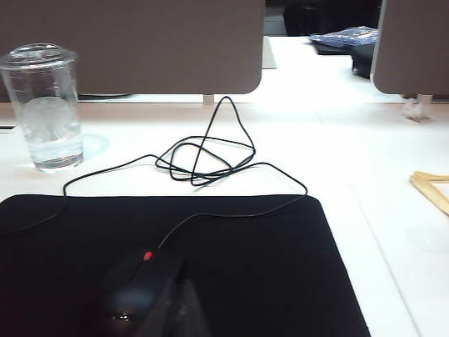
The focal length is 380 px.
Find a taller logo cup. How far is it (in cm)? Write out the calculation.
Location: (42, 109)
Edges: (29, 44), (76, 164)
Apparent size = √((76 - 29)² + (164 - 44)²) = 129 px
True size ≈ 16.5 cm
Depth = focal length · true size / apparent size = 380 · 16.5 / 129 = 48.6 cm
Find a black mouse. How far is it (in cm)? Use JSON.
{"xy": [128, 304], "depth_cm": 26.5}
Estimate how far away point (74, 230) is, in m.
0.381
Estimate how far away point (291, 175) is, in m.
0.477
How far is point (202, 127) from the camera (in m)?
0.627
